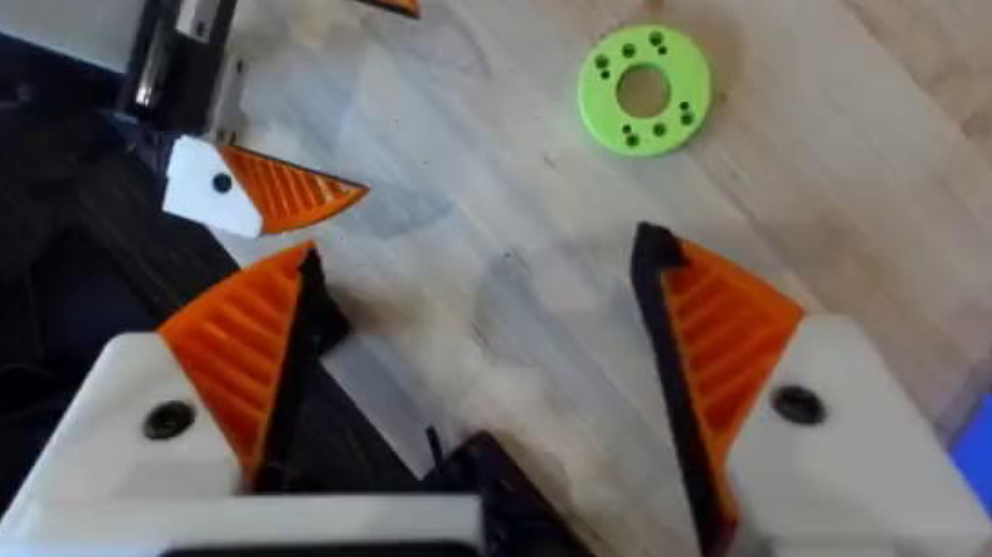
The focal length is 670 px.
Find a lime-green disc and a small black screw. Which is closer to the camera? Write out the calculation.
Lime-green disc: at (657, 46), depth ≈ 46.5 cm
Small black screw: at (172, 417), depth ≈ 15.0 cm
Depths: 15.0 < 46.5
Closer: small black screw
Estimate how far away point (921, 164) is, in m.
0.456
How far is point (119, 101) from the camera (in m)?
0.319
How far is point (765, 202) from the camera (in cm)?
47.3
